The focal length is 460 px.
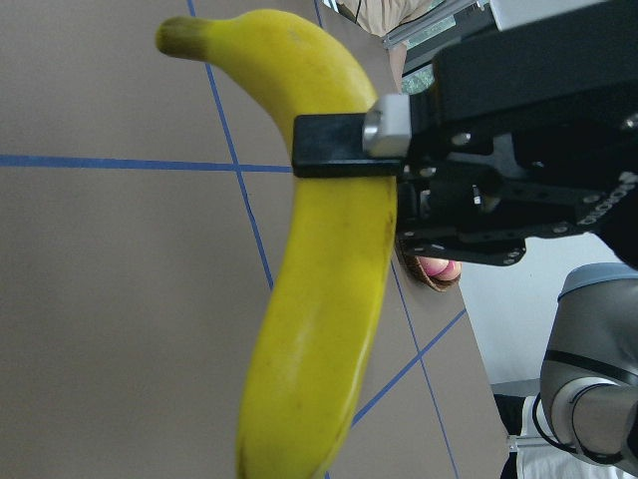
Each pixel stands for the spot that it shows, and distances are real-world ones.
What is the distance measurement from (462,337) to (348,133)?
112.3cm

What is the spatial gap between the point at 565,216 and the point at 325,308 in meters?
0.108

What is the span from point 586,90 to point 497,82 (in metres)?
0.024

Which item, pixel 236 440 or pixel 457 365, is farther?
pixel 457 365

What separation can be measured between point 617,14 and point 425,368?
896mm

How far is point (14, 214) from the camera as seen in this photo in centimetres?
37.4

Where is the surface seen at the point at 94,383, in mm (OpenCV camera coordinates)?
(-190, 120, 391)

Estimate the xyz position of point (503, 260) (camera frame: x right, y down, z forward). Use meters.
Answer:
(0.093, 0.010, 0.232)

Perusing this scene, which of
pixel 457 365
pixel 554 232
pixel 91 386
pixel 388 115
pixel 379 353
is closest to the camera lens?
pixel 388 115

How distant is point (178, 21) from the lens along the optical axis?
231 mm

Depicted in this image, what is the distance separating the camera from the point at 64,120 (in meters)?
0.433

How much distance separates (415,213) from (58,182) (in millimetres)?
345

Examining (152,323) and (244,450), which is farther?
(152,323)

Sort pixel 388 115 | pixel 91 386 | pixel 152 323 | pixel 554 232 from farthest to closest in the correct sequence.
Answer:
1. pixel 152 323
2. pixel 91 386
3. pixel 554 232
4. pixel 388 115

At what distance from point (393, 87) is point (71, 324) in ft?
3.626

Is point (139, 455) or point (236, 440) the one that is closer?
point (236, 440)

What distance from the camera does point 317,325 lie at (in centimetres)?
17.4

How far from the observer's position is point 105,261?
42.9 cm

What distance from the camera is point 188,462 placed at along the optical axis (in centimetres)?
44.6

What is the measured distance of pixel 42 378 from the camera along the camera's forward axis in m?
0.359

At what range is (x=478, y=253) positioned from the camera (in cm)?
23.0

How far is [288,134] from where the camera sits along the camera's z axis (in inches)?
8.21

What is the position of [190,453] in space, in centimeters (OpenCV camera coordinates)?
(-12.5, 20.6, 45.0)
